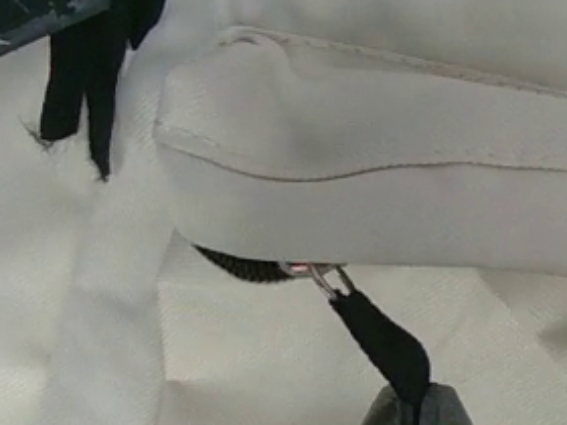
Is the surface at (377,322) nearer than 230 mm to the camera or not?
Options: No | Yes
Yes
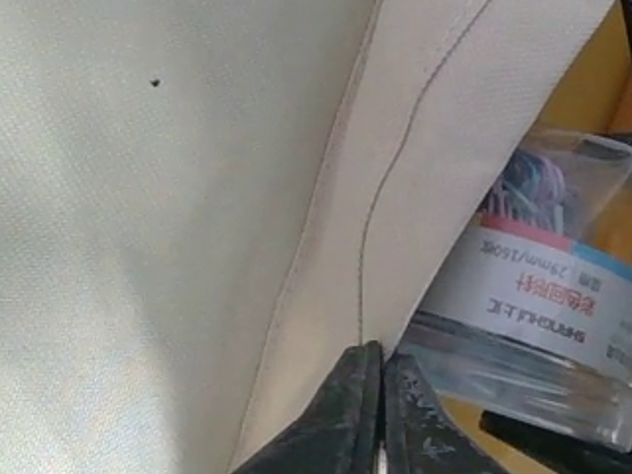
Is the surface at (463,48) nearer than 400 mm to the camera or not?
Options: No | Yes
Yes
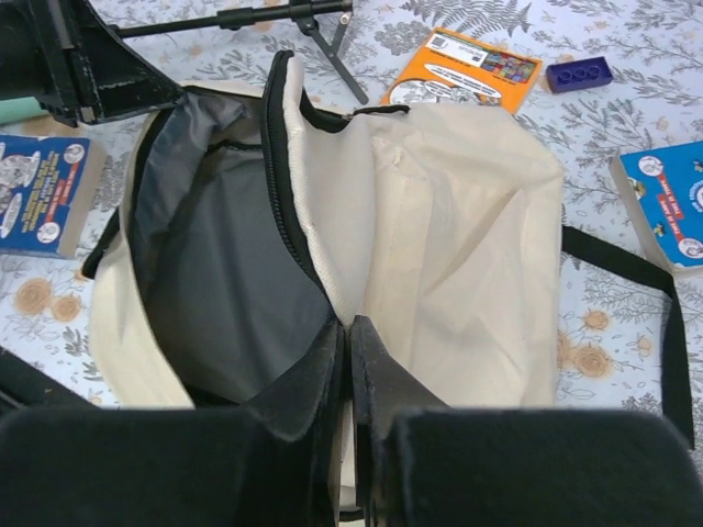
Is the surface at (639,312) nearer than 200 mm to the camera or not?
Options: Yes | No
No
